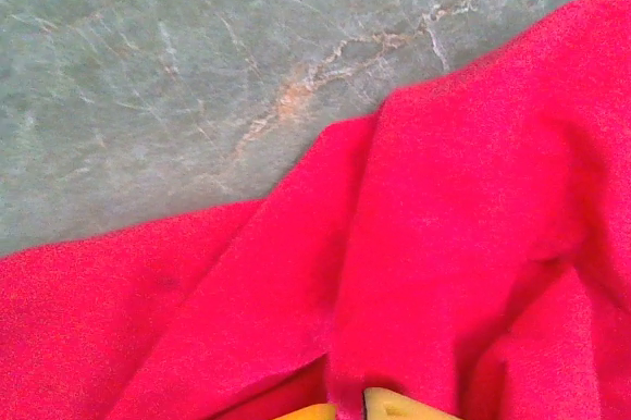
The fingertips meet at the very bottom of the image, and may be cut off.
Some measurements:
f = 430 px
<question>The red fabric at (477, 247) is the target. How far do I shift sideways and vertically to align?</question>
<answer>Right: 3.9 cm; up: 1.7 cm.</answer>
<question>Give the along-axis distance from the fingertip plane to the red fabric.</question>
<answer>5.1 cm.</answer>
